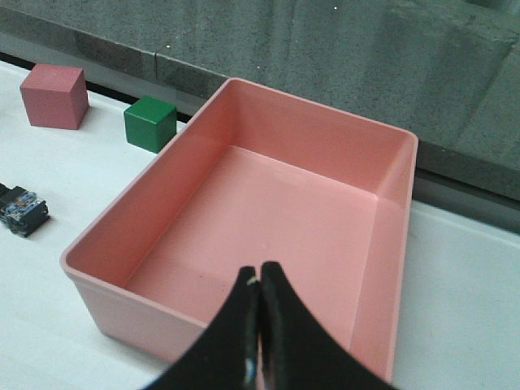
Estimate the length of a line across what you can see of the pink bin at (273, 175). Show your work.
Physical size: about 25.3 cm
Opposite edges: (107, 208), (404, 241)
Size in pixels = sqrt((404 - 107)^2 + (241 - 208)^2) = 299 px
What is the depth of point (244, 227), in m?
0.46
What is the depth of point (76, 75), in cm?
53.2
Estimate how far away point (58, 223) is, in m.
0.43
